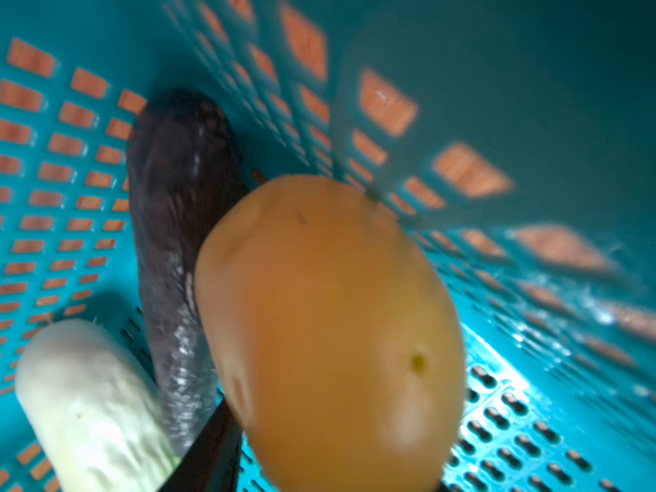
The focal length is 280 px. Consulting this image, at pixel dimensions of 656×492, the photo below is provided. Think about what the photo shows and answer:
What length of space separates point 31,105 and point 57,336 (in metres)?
0.096

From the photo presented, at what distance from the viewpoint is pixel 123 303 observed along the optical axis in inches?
5.66

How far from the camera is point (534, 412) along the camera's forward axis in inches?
4.70

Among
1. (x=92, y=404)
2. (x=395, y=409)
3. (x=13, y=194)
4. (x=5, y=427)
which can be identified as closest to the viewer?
(x=395, y=409)

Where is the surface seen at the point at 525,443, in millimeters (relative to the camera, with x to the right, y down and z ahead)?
(80, 76, 124)

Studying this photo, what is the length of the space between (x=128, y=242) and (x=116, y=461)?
91mm

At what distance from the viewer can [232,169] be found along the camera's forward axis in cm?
9.6

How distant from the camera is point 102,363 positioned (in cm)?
11.8

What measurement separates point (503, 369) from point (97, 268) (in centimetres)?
18.4

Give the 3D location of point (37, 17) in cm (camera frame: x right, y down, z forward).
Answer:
(-7.0, -5.2, 5.8)

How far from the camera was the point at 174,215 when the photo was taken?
8.8cm

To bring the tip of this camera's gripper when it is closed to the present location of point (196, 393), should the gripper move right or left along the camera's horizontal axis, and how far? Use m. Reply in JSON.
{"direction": "left", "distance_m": 0.049}

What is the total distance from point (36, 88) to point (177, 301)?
73 millimetres

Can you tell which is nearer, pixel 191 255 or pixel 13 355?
pixel 191 255

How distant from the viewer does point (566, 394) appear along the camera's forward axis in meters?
0.112

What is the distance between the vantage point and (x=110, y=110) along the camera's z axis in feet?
0.281

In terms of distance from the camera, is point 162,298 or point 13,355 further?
point 13,355

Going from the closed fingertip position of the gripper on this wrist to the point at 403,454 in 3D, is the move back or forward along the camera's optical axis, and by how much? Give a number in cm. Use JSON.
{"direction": "back", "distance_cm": 3.8}

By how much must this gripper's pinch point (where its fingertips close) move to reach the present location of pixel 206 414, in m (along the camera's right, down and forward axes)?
(-0.048, 0.026, 0.032)

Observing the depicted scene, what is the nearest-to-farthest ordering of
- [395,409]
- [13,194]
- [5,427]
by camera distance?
[395,409], [13,194], [5,427]

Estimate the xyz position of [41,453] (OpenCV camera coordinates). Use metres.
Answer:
(-0.159, 0.108, 0.142)

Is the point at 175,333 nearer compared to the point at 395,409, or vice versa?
the point at 395,409

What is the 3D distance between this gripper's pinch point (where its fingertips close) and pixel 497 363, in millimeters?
80

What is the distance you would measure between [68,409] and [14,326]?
43 mm

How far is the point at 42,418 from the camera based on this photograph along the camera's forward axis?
0.355 ft

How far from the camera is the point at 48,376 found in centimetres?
10.8
